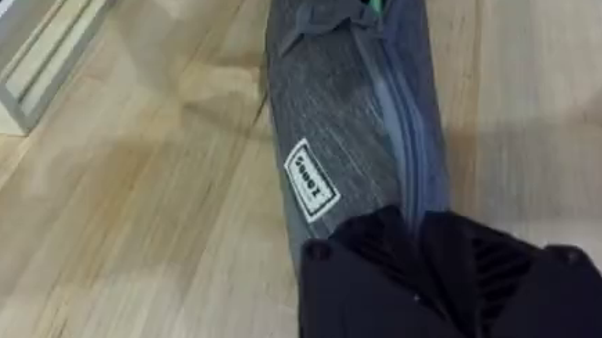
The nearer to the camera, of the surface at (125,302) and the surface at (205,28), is the surface at (125,302).
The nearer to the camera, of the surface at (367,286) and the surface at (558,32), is the surface at (367,286).
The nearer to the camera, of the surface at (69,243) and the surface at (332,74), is the surface at (332,74).
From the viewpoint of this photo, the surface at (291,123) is 252mm away.
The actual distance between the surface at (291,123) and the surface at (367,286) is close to 141mm.
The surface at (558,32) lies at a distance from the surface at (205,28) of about 255mm.
